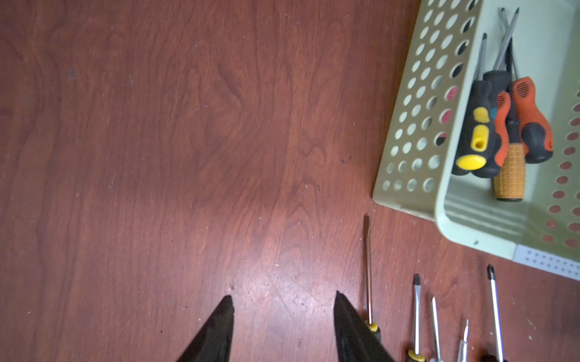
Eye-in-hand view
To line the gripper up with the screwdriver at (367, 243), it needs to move 79 mm to the right.
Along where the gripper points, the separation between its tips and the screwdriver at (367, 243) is 90 mm.
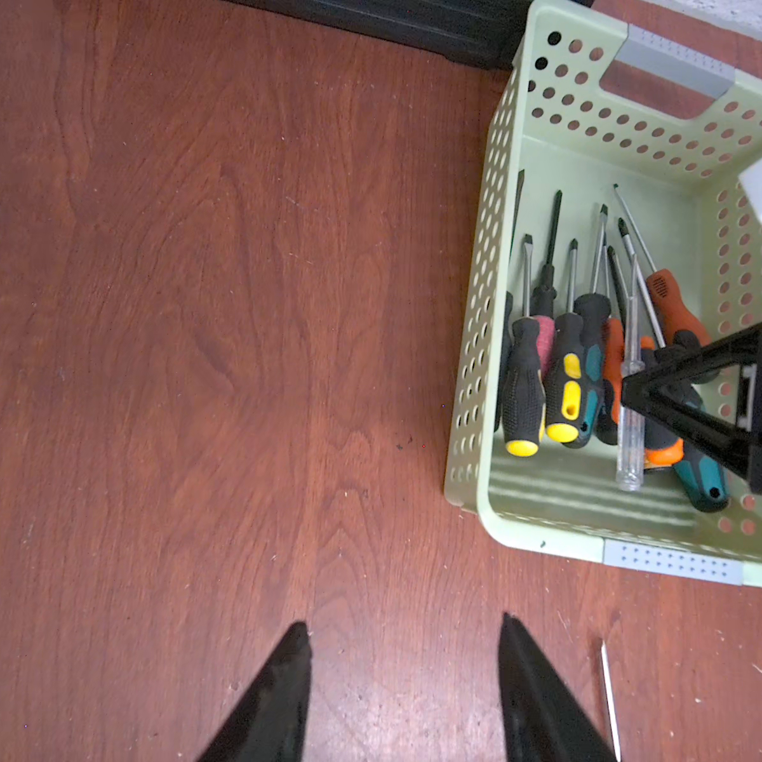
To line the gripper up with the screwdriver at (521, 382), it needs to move 65 mm to the right.
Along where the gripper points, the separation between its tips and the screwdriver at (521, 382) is 163 mm.
